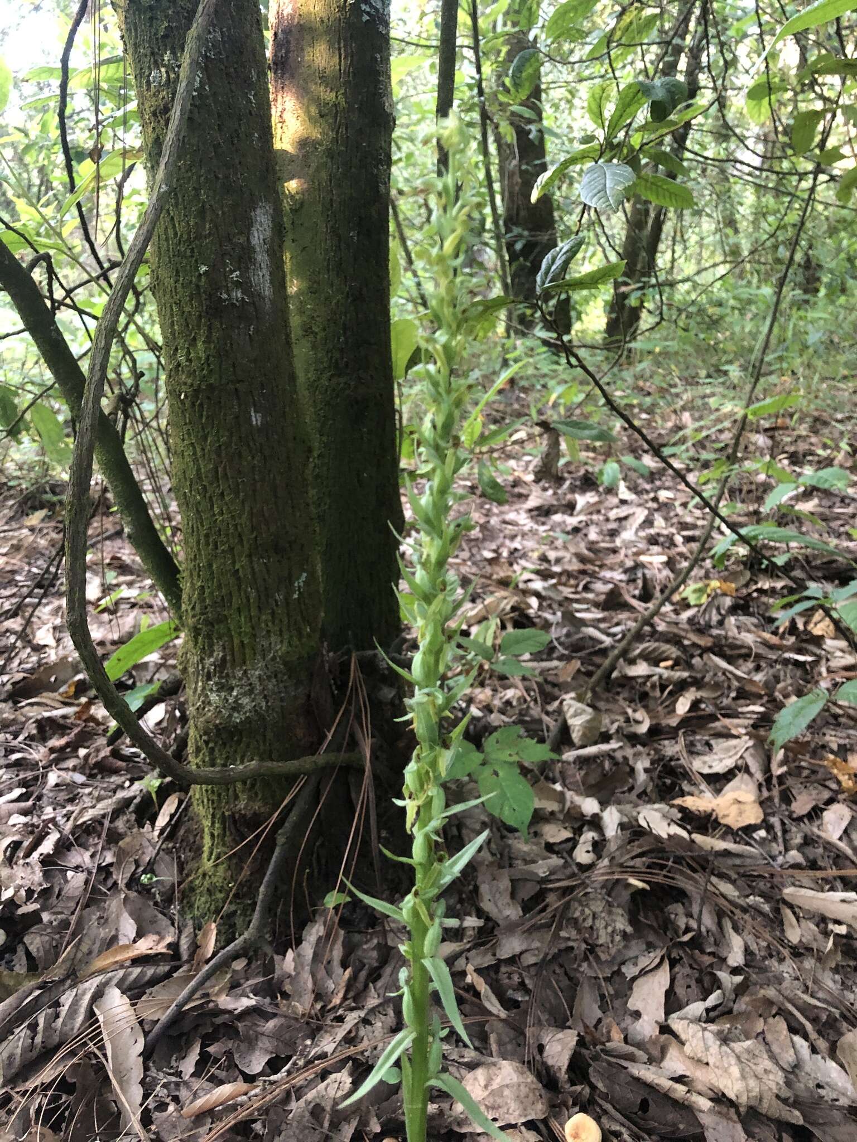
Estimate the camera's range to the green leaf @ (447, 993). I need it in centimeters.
approx. 39.1 cm
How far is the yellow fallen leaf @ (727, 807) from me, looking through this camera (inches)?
approx. 29.2 in
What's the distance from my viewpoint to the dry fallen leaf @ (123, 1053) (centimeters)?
approx. 57.5 cm
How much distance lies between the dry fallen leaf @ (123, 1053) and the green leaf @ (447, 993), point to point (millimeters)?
approx. 313 mm
